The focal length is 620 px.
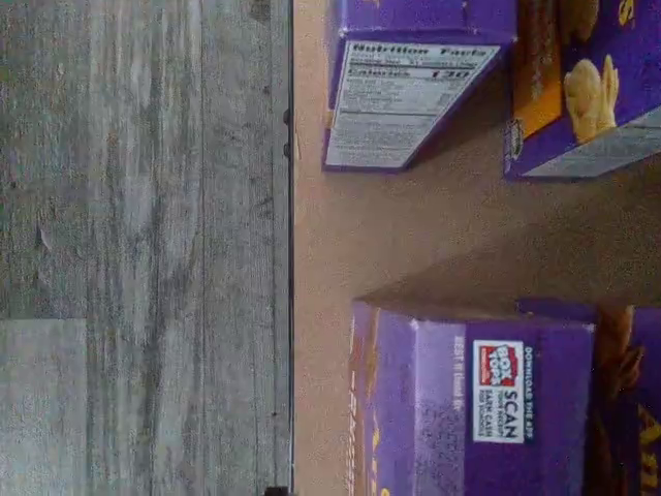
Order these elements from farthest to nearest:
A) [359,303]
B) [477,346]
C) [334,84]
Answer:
[359,303] → [334,84] → [477,346]

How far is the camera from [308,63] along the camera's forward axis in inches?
14.28

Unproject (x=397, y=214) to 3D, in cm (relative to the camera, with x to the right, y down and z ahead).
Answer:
(3.4, -2.6, 36.0)

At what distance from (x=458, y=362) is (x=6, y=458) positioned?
37.1 cm

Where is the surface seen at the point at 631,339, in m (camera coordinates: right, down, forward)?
(0.107, 0.029, 0.230)

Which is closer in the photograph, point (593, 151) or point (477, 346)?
point (477, 346)

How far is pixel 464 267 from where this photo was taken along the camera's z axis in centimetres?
36.1

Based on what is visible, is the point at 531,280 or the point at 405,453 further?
the point at 531,280

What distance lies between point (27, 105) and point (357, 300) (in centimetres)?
26.1

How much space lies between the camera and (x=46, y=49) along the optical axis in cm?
42.1

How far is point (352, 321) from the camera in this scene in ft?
1.074

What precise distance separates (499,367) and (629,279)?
24.7cm

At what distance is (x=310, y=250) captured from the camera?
1.176 feet

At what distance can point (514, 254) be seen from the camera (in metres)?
0.363

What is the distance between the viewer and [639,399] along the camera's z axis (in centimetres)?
22.2

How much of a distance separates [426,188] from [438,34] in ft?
0.665

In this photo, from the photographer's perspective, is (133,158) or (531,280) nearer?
(531,280)

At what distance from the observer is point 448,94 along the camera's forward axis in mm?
208

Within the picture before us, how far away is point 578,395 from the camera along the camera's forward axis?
15.5 centimetres

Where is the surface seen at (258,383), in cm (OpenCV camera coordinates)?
(-5.5, 8.4, 42.3)

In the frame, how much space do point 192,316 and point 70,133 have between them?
147 millimetres

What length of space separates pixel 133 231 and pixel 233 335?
3.81 inches

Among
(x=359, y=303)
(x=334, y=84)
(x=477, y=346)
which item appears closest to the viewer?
(x=477, y=346)
